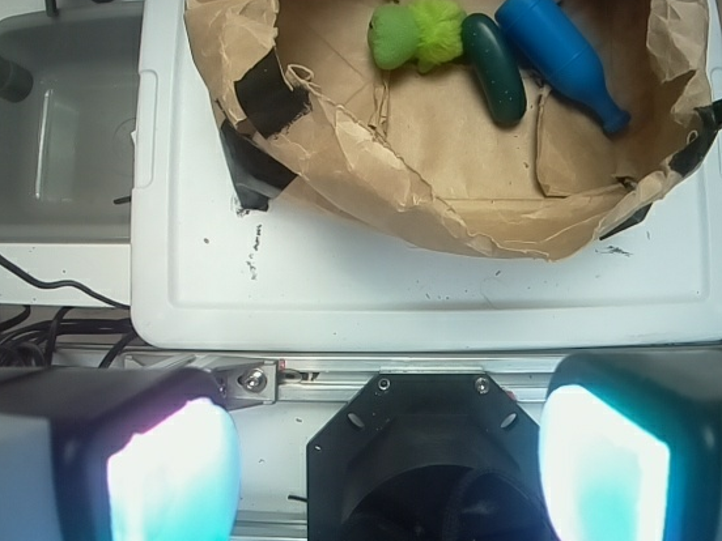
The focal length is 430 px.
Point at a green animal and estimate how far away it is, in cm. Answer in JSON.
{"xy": [413, 34], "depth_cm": 25.7}
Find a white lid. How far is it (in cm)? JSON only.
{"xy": [433, 289], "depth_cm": 28.0}
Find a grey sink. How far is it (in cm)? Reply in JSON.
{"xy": [55, 119], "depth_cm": 36.5}
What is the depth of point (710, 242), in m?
0.280
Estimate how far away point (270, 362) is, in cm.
27.3
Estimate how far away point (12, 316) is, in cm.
30.5
